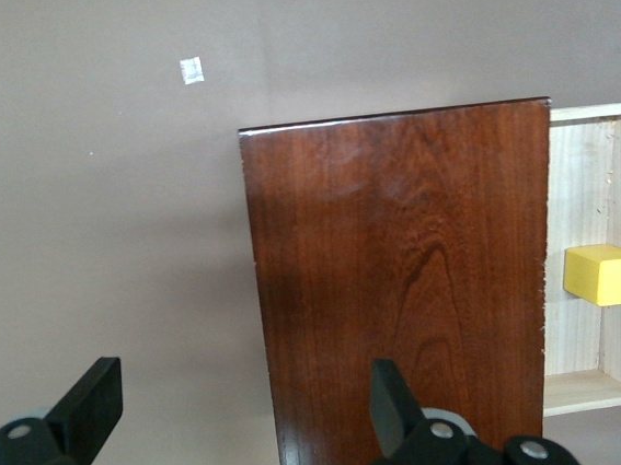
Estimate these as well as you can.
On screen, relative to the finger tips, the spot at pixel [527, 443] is lower.
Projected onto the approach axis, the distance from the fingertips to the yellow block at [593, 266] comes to 27.5 centimeters.
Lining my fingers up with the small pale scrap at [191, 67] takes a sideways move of 9.4 centimeters left.
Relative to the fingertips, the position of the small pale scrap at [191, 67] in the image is higher.
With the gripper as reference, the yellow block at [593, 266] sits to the right.
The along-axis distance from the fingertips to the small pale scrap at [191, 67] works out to 38.3 centimeters.
